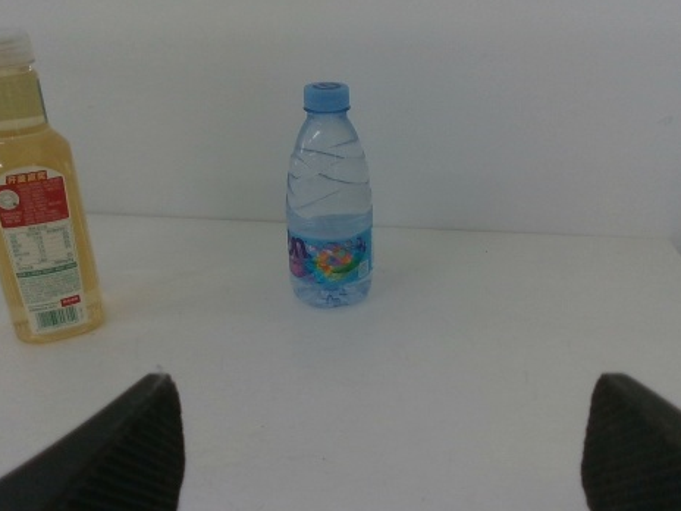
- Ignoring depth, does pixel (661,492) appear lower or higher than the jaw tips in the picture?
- Lower
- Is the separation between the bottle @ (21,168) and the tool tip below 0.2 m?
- No
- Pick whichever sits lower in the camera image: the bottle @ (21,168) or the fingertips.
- The fingertips
